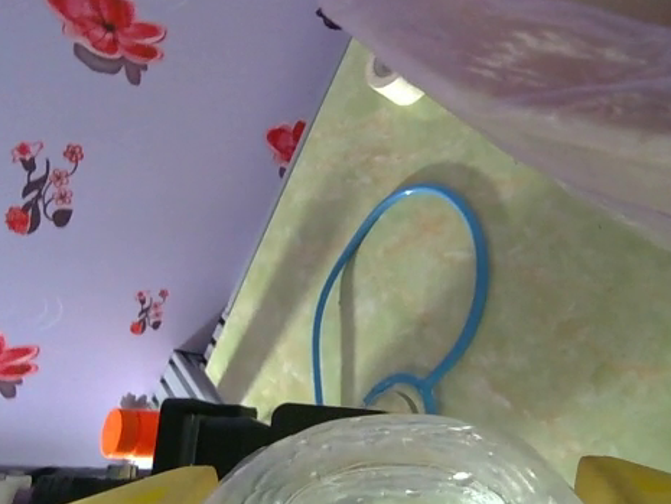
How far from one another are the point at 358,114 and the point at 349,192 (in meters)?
0.093

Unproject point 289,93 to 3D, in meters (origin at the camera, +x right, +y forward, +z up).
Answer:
(-0.059, 0.754, 0.209)

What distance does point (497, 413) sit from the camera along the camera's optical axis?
0.386 m

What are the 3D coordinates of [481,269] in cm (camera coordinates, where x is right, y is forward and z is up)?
(11.3, 42.7, -1.3)

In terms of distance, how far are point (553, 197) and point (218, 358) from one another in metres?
0.457

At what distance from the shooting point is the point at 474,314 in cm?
42.0

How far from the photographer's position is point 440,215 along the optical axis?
18.86 inches

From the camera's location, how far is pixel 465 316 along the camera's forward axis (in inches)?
16.91

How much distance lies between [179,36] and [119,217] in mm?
222

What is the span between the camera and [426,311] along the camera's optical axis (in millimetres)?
462

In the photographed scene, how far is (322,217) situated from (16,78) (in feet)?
1.110

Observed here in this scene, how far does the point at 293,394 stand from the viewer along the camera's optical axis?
56.7 centimetres

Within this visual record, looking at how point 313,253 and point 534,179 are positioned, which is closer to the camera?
point 534,179

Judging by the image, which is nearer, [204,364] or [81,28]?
[81,28]

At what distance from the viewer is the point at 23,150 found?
626 millimetres

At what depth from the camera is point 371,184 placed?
0.565 metres

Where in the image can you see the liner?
(601,94)

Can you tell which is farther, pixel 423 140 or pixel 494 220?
pixel 423 140
